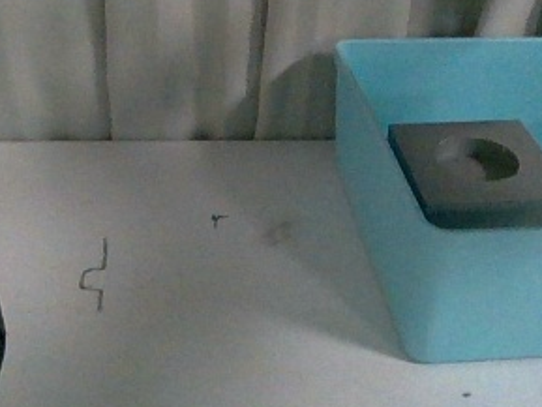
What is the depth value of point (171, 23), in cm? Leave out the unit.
55.1
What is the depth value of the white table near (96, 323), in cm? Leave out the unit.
45.7
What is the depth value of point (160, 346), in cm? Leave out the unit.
44.5
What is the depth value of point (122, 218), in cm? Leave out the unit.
53.8
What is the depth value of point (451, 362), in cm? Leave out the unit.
44.6
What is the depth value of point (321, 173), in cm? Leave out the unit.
59.7
